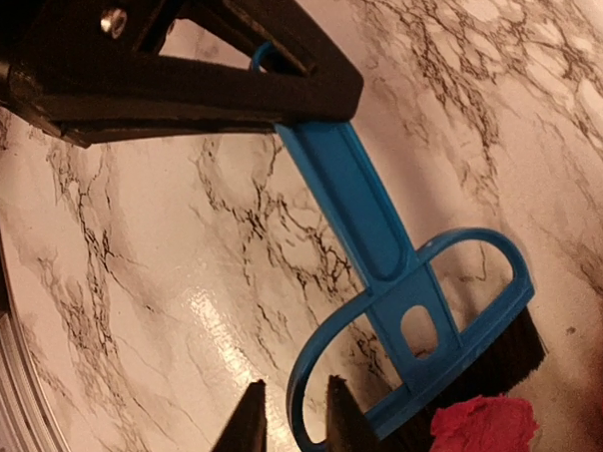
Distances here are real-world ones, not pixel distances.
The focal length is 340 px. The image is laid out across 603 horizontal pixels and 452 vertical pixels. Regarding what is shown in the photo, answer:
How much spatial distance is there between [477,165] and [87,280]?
21.6cm

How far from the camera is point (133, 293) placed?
16.4 cm

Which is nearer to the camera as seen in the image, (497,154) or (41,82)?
(41,82)

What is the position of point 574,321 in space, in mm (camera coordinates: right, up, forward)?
(122, -43, 116)

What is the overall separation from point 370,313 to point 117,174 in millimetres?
165

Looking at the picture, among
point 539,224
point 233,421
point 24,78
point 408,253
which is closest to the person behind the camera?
point 24,78

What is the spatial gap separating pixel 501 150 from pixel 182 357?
18.0 cm

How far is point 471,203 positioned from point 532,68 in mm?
89

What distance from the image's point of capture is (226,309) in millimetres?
152

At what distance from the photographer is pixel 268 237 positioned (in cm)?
15.5

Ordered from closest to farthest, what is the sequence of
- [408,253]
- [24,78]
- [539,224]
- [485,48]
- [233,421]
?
1. [24,78]
2. [233,421]
3. [408,253]
4. [539,224]
5. [485,48]

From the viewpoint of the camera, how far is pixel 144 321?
15.9 centimetres

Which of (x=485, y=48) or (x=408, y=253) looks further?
(x=485, y=48)

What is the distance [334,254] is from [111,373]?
0.451 feet

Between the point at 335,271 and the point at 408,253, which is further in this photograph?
the point at 335,271

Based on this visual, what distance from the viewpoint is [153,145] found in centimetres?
18.1

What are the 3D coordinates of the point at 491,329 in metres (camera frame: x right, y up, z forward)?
(0.071, -0.039, 0.112)

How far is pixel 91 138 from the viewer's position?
0.083 meters

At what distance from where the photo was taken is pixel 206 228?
0.162 meters

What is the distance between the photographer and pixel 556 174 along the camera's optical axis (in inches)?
5.15

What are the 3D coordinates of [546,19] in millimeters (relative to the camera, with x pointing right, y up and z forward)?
(150, 124, 145)

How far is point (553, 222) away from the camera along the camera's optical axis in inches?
5.02

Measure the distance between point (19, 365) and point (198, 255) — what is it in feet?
0.579
